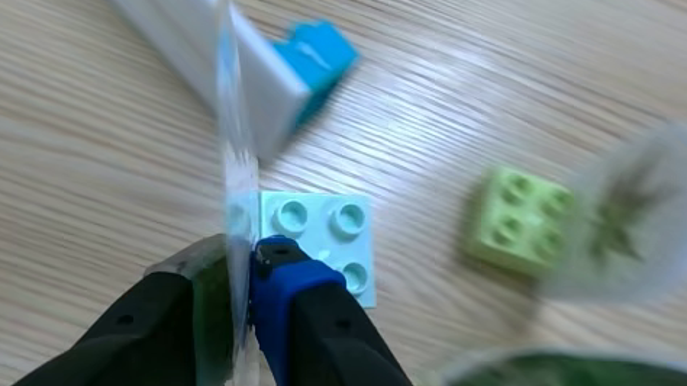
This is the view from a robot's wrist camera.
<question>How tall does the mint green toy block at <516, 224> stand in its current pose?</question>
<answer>approximately 2.4 centimeters</answer>
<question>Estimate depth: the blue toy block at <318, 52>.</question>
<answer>approximately 19.8 centimeters</answer>
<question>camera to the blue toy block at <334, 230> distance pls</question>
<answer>approximately 19.2 centimeters</answer>
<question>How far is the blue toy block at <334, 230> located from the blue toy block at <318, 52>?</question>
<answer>approximately 6.2 centimeters</answer>
